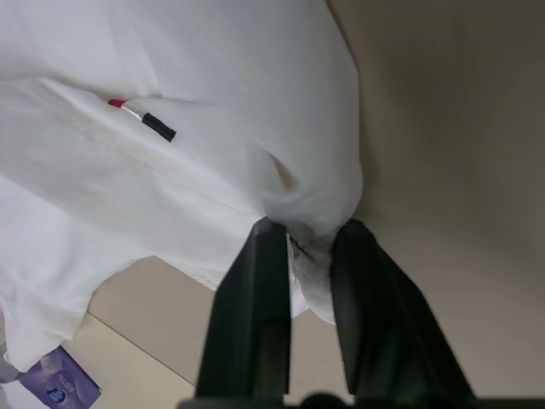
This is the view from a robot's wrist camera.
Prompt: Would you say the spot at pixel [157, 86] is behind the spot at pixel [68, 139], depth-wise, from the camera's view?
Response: Nope

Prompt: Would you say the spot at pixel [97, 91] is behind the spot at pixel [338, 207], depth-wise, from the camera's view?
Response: Yep

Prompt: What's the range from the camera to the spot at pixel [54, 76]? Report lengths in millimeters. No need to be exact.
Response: Approx. 123 mm

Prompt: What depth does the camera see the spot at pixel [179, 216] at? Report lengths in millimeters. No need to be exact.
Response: Approx. 127 mm

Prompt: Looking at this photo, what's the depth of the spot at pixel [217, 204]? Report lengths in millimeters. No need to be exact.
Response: Approx. 112 mm

